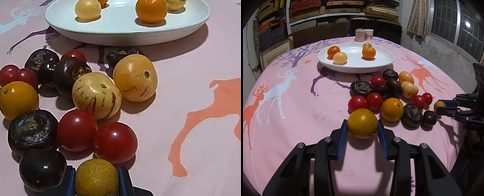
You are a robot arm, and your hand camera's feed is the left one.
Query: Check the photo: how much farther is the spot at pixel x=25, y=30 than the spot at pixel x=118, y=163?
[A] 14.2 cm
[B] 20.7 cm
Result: B
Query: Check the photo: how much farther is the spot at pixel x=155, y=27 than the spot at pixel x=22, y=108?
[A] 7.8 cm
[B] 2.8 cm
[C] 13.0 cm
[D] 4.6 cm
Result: C
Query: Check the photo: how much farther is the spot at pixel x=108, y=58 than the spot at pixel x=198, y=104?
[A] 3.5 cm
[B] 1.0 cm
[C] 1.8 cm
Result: A
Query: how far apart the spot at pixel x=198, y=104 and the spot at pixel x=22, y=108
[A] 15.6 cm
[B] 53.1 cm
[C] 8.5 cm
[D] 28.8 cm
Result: A
